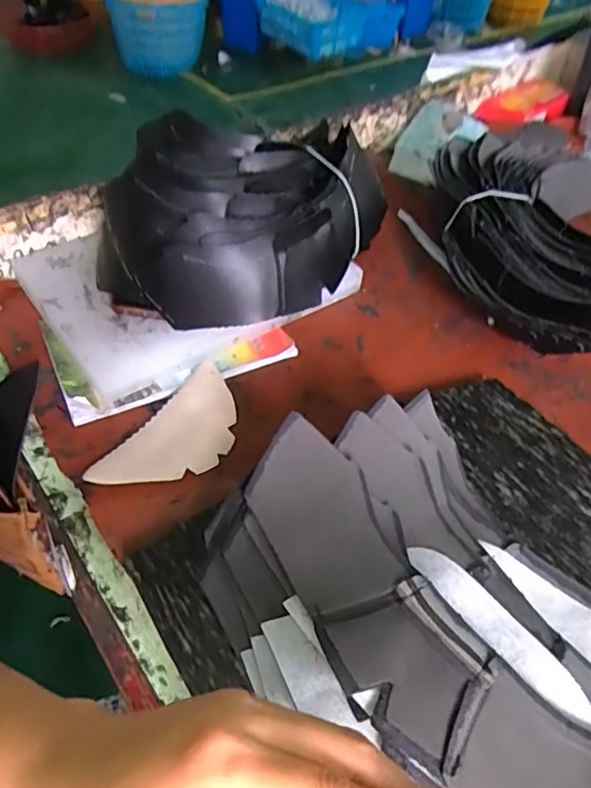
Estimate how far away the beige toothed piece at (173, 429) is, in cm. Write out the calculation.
Edge pixels: (84, 482), (213, 363)
True size ≈ 14.5 cm
Apparent size = √((213 - 84)² + (482 - 363)²) = 176 px
Focal length ≈ 590 px
Depth = focal length · true size / apparent size = 590 · 14.5 / 176 = 48.6 cm
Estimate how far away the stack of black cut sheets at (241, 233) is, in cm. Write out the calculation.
Edge pixels: (103, 211), (386, 211)
True size ≈ 27.5 cm
Apparent size = 386 - 103 = 283 px
Depth = focal length · true size / apparent size = 590 · 27.5 / 283 = 57.3 cm
